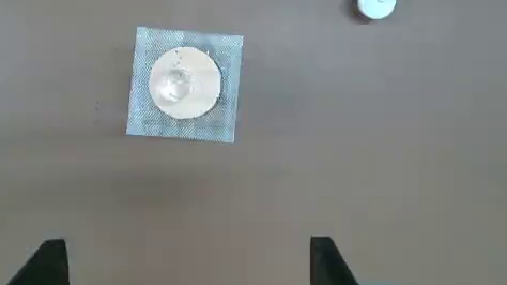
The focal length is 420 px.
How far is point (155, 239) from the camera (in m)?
0.613
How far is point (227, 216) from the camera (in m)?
0.609
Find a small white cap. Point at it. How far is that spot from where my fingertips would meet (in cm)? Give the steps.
Where the fingertips would meet: pixel (192, 240), depth ≈ 15.6 cm
Small white cap: pixel (377, 1), depth ≈ 56.3 cm
Ahead = object depth − fingertip depth = 56.3 − 15.6 = 40.7 cm
Right of the fingertips ≈ 22.9 cm
Down from the fingertips ≈ -18.2 cm
Total distance = √(ahead² + right² + down²) = √(40.7² + 22.9² + (-18.2)²) = 50.1 cm
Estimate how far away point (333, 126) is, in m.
0.598
